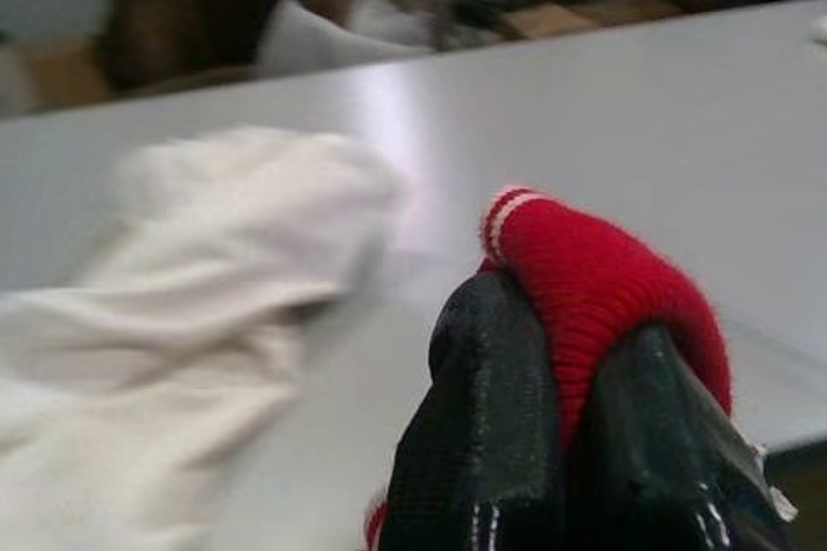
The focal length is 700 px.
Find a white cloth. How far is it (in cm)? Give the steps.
Location: (110, 393)
Edges: (20, 293), (249, 442)
Size in pixels = √((249 − 20)² + (442 − 293)²) = 273 px
Physical size ≈ 11.9 cm
Distance from the camera = focal length × physical size ÷ size in pixels = 700 × 11.9 ÷ 273 = 30.5 cm
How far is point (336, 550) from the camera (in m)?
0.257
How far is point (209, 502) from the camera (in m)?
0.281
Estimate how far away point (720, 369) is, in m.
0.081
